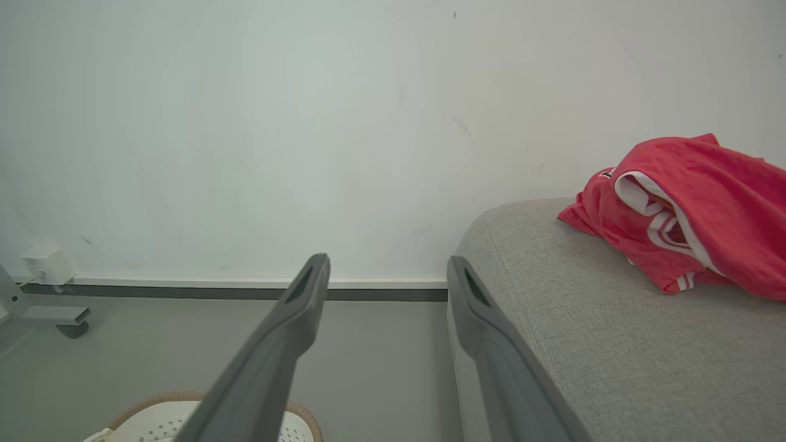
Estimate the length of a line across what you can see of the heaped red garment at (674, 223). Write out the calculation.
Physical size ≈ 13.5 cm
Opposite edges: (670, 293), (680, 137)
Size in the image = √((680 - 670)² + (293 - 137)²) = 156 px
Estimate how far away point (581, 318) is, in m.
0.253
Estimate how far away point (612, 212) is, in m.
0.281
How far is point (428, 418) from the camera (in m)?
0.518
